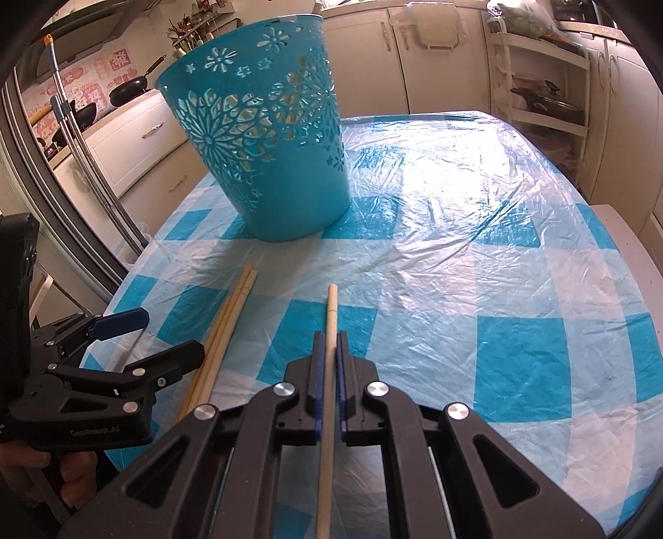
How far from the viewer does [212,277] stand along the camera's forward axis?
0.650 feet

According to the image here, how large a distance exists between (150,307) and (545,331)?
30.1 cm

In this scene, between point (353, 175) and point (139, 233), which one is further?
point (139, 233)

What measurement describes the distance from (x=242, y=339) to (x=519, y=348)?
6.20 inches

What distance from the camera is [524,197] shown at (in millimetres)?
163

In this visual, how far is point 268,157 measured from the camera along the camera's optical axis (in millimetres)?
143

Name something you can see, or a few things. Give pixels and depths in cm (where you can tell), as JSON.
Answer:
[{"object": "single separate chopstick", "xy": [332, 307], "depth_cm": 14.4}, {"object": "teal cut-out plastic basket", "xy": [265, 145], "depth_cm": 13.6}, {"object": "checked tablecloth", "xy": [477, 257], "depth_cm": 14.3}, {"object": "metal pole", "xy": [82, 144]}, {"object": "white shelf rack", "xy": [545, 122]}]

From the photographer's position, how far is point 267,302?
16.4 cm

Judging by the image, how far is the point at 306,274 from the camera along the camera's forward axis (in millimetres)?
172

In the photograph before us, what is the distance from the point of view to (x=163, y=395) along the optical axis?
0.131 m

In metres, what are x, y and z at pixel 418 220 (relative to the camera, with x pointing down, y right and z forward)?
(-0.042, 0.064, 0.179)

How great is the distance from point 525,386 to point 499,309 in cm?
4.5

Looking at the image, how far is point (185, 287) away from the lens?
0.199m

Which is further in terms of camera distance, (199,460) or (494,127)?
(494,127)

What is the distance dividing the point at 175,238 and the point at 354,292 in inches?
9.39

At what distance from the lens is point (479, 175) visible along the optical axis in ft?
0.647

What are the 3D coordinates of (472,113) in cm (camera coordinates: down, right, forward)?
(-25.6, 21.9, 29.1)
